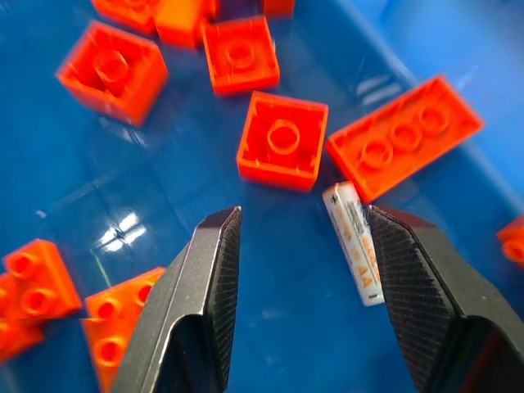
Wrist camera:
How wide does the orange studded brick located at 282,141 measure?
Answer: Best guess: 34 mm.
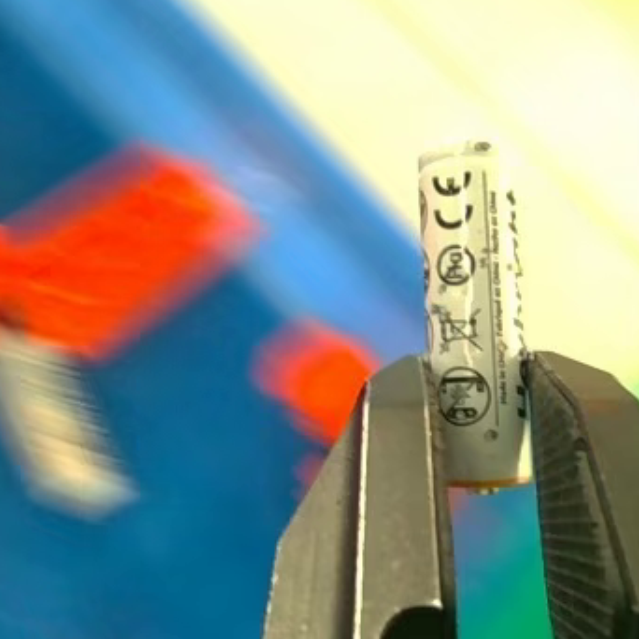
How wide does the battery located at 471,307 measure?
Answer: Best guess: 13 mm.
